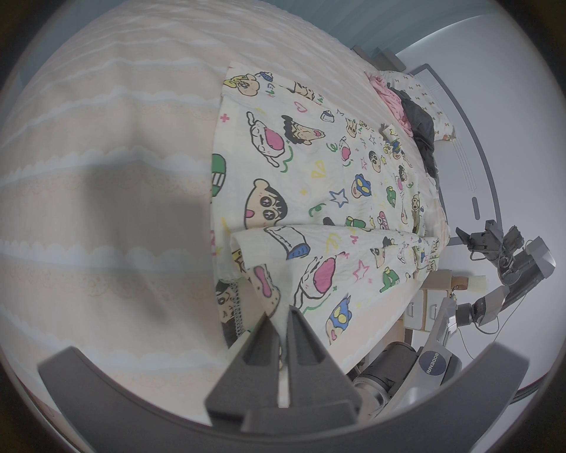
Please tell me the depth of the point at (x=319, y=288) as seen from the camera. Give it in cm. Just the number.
11.3
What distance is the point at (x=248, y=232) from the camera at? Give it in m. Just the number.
0.096
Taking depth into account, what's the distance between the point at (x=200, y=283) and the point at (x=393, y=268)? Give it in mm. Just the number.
248
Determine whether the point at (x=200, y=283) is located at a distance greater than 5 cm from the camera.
yep
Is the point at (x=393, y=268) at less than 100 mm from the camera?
nope
